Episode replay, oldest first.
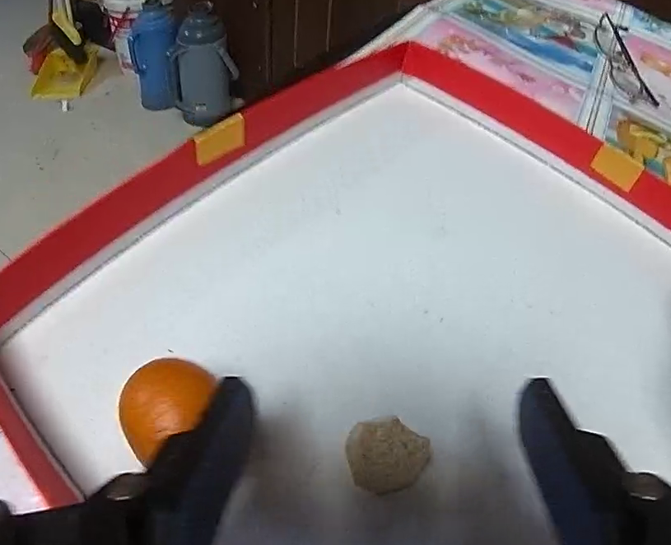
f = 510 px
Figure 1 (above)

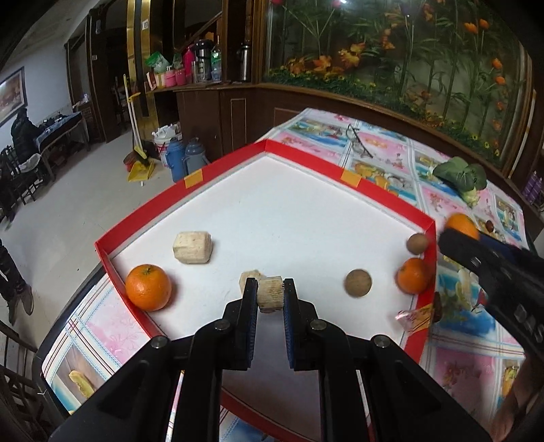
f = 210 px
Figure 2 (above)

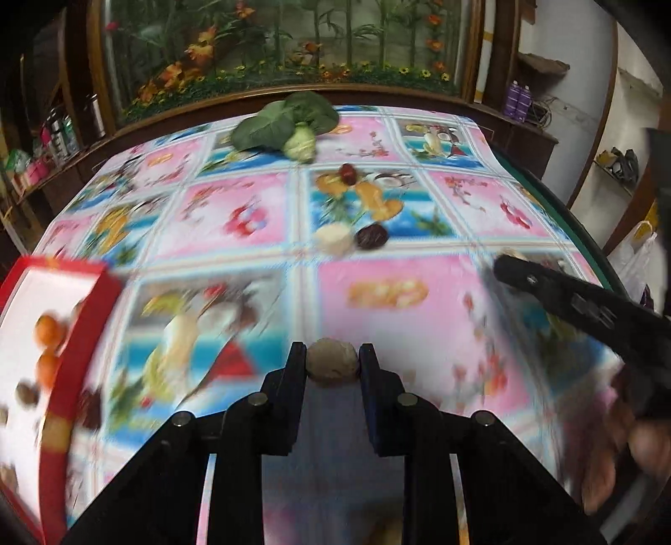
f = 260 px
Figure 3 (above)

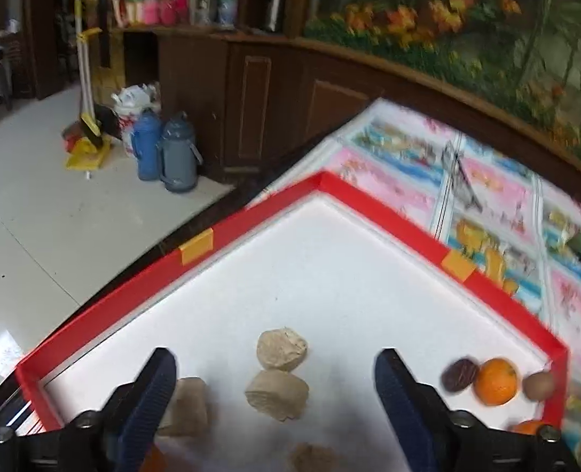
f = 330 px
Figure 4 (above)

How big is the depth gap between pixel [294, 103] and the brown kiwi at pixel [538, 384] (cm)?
approximately 111.8 cm

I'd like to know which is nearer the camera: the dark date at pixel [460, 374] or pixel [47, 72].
the dark date at pixel [460, 374]

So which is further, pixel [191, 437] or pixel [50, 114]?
pixel [50, 114]

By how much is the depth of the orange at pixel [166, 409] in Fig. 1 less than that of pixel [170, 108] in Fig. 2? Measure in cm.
136.3 cm

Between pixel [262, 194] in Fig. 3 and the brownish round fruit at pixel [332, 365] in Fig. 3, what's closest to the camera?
the brownish round fruit at pixel [332, 365] in Fig. 3

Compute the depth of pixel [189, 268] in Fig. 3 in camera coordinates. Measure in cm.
approximately 17.2 cm

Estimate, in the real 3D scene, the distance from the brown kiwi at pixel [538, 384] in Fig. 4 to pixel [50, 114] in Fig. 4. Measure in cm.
approximately 305.7 cm

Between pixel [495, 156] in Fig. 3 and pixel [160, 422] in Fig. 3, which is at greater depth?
pixel [495, 156] in Fig. 3

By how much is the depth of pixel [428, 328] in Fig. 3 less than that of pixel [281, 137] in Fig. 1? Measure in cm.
7.6 cm

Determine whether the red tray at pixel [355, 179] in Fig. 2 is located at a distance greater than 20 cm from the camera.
yes

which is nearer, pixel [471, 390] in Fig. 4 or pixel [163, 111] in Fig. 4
pixel [471, 390] in Fig. 4

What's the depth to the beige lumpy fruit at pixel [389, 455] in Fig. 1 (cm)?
approximately 12.9 cm

